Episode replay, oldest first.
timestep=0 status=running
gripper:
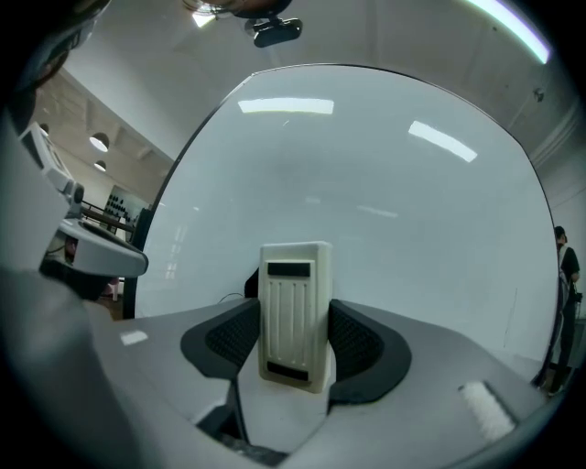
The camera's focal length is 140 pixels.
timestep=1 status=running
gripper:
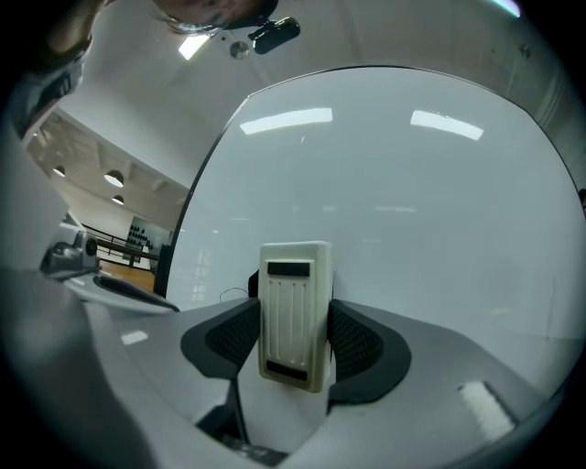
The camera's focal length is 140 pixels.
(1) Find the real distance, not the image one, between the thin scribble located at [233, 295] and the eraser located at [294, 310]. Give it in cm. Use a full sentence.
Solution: The direct distance between the thin scribble located at [233, 295] and the eraser located at [294, 310] works out to 9.6cm.
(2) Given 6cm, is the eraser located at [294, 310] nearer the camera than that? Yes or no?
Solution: no
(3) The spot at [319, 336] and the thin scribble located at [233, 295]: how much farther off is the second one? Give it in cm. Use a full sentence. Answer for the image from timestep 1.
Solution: The thin scribble located at [233, 295] is more remote from the camera than the spot at [319, 336] by 6.8cm.
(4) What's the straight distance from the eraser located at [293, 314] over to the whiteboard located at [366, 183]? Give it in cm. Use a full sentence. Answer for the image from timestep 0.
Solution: The whiteboard located at [366, 183] lies at a distance from the eraser located at [293, 314] of about 14.1cm.
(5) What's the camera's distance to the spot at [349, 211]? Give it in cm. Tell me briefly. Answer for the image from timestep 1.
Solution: The spot at [349, 211] is at a depth of 12.6cm.
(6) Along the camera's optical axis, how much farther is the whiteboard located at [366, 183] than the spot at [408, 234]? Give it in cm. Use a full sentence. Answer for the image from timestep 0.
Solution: Relative to the spot at [408, 234], the whiteboard located at [366, 183] is further back by 2.2cm.
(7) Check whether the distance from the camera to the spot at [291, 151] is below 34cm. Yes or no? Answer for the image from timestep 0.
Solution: yes
